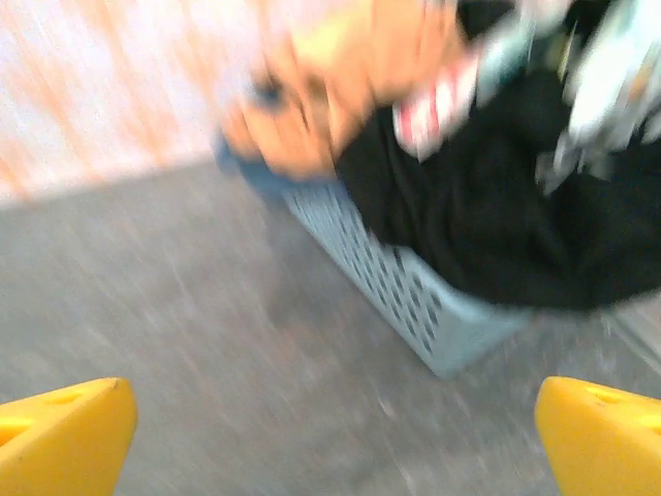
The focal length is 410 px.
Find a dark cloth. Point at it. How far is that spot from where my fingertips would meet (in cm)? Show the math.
Where the fingertips would meet: at (336, 396), depth ~ 9.3 cm
Dark cloth: at (576, 248), depth ~ 18.4 cm
Forward = object depth - fingertip depth = 18.4 - 9.3 = 9.1 cm
Right of the fingertips ~ 11.0 cm
Down from the fingertips ~ -3.3 cm
Distance = sqrt(forward**2 + right**2 + down**2) = sqrt(9.1**2 + 11.0**2 + (-3.3)**2) = 14.7 cm
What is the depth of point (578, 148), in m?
0.198
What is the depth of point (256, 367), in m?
0.265
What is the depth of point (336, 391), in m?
0.251
